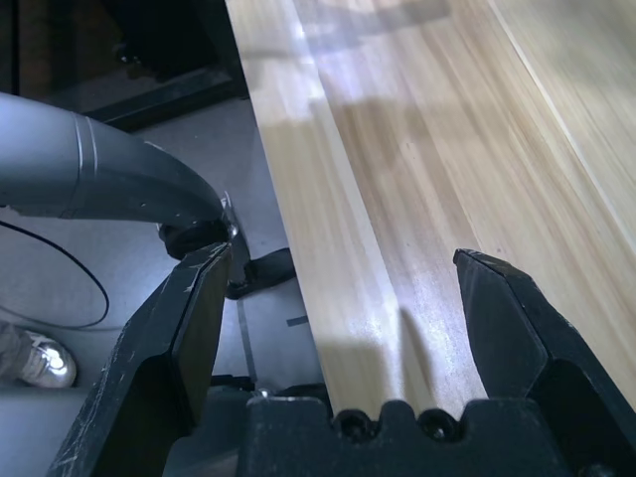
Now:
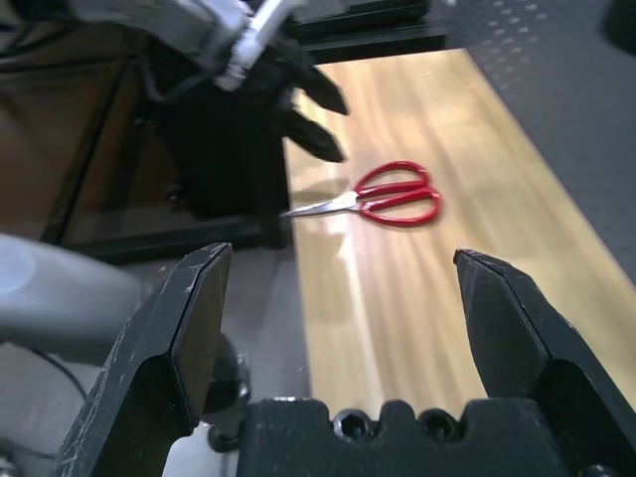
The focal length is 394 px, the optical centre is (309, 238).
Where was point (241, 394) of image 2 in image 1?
[233, 234]
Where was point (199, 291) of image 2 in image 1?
on the gripper
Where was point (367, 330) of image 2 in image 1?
[329, 106]
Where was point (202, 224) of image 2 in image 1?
[164, 85]
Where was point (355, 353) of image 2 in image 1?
[318, 132]
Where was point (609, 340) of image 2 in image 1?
[617, 63]
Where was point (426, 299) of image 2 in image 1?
[396, 60]
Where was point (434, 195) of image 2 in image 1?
out of view
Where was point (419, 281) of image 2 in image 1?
[387, 42]
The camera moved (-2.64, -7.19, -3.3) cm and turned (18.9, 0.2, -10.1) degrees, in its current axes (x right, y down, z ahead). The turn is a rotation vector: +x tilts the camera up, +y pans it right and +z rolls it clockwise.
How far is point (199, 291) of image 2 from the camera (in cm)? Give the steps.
Same point in image 1: it moves with the camera, so can't triangulate
Depth ≈ 9.7 cm
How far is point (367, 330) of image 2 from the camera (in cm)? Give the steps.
Same point in image 1: (329, 106)
Lens distortion: small
Corrected for the turn = (329, 106) rotated by (-18.9, -0.2, 10.1) degrees = (337, 245)
Shift in y = 245 - 330 = -85 px
Pixels from centre = 245 - 238 = 7 px
Depth = (focal length * move down - pixels from centre * move ahead) / shift = (394 * (-7.19) - 7 * (-3.3)) / (-85) = (-2832.86 - (-23.1)) / (-85) = -2809.76 / (-85) = 33.1 cm
